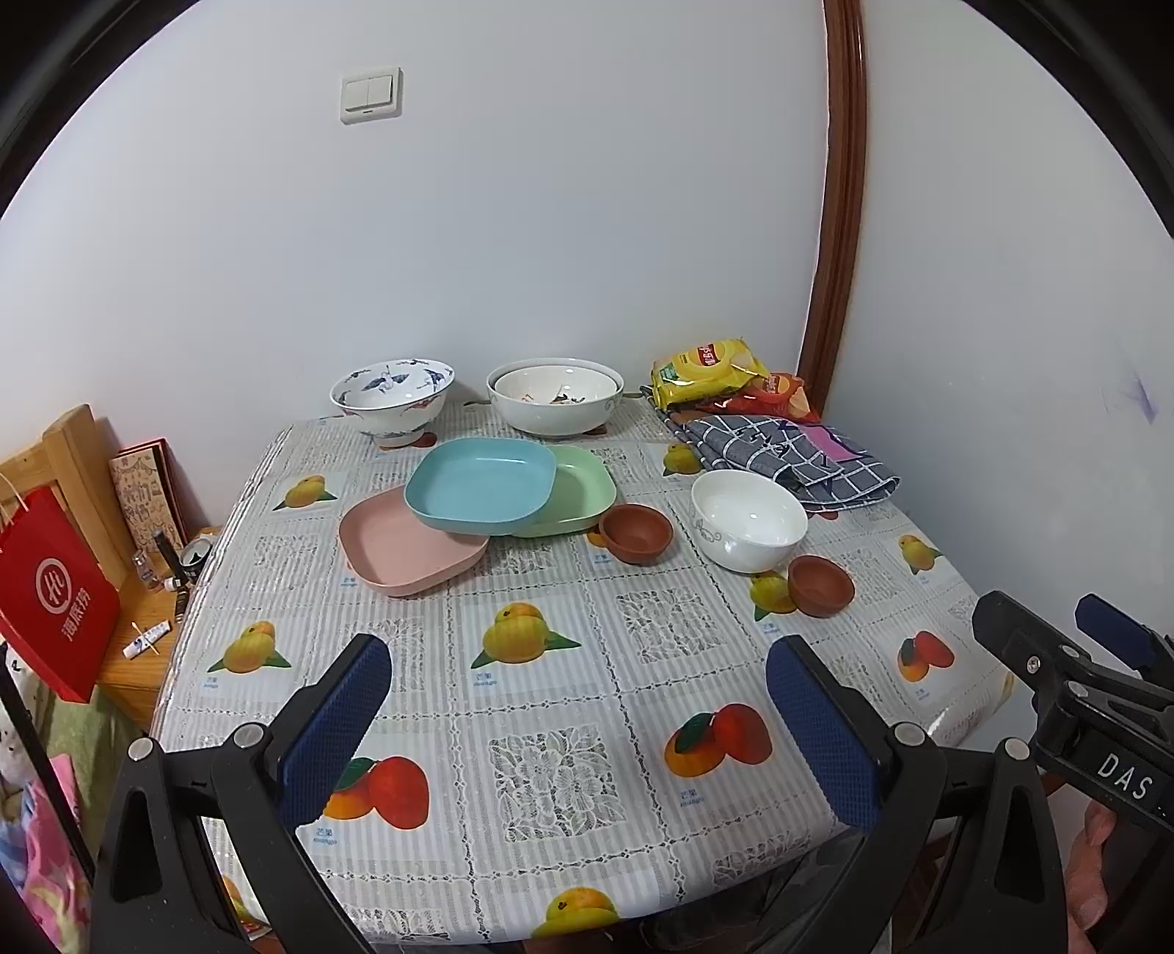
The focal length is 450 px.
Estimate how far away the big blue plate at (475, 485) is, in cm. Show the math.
Real span ≈ 14.6 cm
Opposite edges: (407, 483), (552, 488)
Apparent span = √((552 − 407)² + (488 − 483)²) = 145 px
Distance = focal length × real span ÷ apparent span = 450 × 14.6 ÷ 145 = 45.3 cm
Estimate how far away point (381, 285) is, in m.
0.58
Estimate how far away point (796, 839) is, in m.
0.22
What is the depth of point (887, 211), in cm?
52.4
